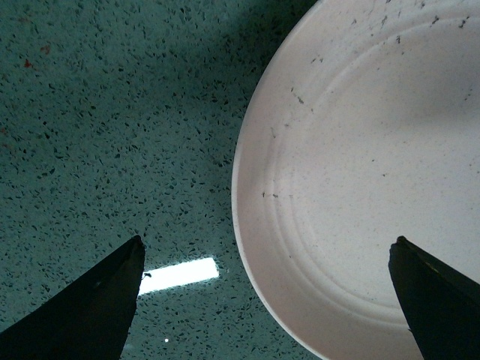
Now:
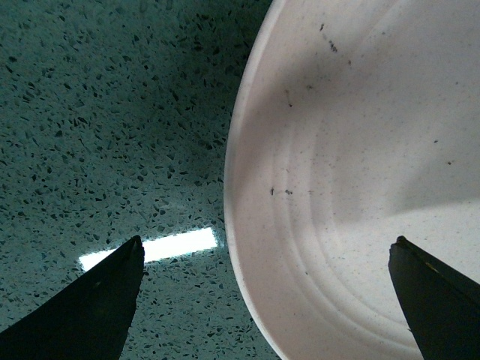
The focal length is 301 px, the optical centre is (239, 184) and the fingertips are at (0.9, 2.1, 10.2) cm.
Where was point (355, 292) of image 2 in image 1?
[327, 273]
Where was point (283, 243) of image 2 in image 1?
[272, 233]
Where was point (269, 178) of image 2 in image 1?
[261, 185]
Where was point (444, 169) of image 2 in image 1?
[380, 179]
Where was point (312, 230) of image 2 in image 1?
[293, 224]
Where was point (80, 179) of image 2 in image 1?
[129, 188]
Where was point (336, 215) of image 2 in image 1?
[309, 213]
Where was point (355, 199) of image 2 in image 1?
[321, 201]
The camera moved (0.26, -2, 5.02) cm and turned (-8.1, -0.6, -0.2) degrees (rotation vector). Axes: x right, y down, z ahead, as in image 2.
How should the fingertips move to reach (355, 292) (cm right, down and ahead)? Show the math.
In image 1: (327, 273)
Lens distortion: small
With the camera's turn undone = (327, 273) rotated by (8.1, 0.6, 0.2) degrees = (327, 229)
Shift in y = 229 - 292 = -63 px
Pixels from centre = 229 - 184 = 45 px
Depth = (focal length * move down - pixels from centre * move ahead) / shift = (301 * (-2) - 45 * 5.02) / (-63) = (-602 - 225.9) / (-63) = -827.9 / (-63) = 13.1 cm
Right of the camera = (x - centre x) * depth / focal length = (355 - 239) * 13.1 / 301 = 5.0 cm
Down from the camera = (y - centre y) * depth / focal length = (292 - 184) * 13.1 / 301 = 4.7 cm
From the fingertips = (right, down, depth) - fingertips = (5.0, 4.7, 13.1) - (0.9, 2.1, 10.2) = (4.1, 2.6, 2.9) cm
Would the fingertips close on that exact spot? no
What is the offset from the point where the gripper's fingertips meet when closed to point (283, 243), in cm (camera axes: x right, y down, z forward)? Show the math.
In image 1: (272, 233)
Lens distortion: small
With the camera's turn undone = (272, 233) rotated by (8.1, 0.6, 0.2) degrees = (275, 190)
Shift in y = 190 - 243 = -53 px
Pixels from centre = 190 - 184 = 6 px
Depth = (focal length * move down - pixels from centre * move ahead) / shift = (301 * (-2) - 6 * 5.02) / (-53) = (-602 - 30.12) / (-53) = -632.12 / (-53) = 11.9 cm
Right of the camera = (x - centre x) * depth / focal length = (283 - 239) * 11.9 / 301 = 1.7 cm
Down from the camera = (y - centre y) * depth / focal length = (243 - 184) * 11.9 / 301 = 2.3 cm
From the fingertips = (right, down, depth) - fingertips = (1.7, 2.3, 11.9) - (0.9, 2.1, 10.2) = (0.8, 0.2, 1.7) cm
Would the fingertips close on that exact spot? maybe
